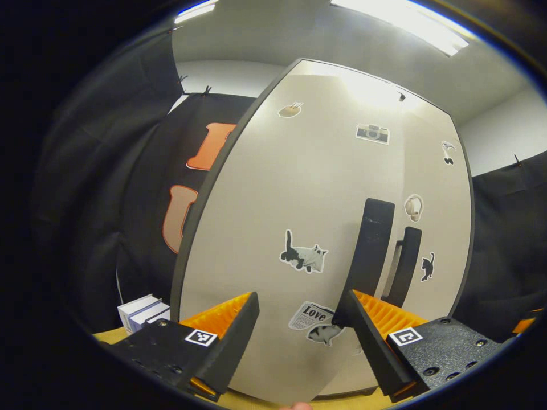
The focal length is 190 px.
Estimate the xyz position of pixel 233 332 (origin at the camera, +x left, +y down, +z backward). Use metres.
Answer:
(0.029, 0.088, -0.084)

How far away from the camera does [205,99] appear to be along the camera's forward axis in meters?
0.856

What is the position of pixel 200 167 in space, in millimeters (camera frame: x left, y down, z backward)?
(334, -192, -767)

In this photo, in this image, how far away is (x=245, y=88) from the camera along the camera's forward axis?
36.56 inches

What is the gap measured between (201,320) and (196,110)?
107.0 centimetres

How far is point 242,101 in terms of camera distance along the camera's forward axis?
0.863 m

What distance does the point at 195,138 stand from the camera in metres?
0.785

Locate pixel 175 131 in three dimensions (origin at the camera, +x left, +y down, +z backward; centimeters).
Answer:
(52.4, -41.8, -77.0)

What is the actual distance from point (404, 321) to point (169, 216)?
835 mm

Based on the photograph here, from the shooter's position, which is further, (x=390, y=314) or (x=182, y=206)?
(x=182, y=206)

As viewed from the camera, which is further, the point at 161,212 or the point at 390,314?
the point at 161,212

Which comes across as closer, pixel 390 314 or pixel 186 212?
pixel 390 314

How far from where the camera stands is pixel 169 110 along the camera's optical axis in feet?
2.574

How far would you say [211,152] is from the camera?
782mm

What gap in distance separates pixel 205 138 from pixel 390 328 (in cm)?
94.4

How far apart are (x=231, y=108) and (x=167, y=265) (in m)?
0.925

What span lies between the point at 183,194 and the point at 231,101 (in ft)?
2.069

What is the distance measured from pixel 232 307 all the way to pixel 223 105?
1051 mm

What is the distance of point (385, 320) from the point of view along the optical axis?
78 millimetres

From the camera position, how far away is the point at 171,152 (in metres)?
0.748

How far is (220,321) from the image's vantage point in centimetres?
9.4
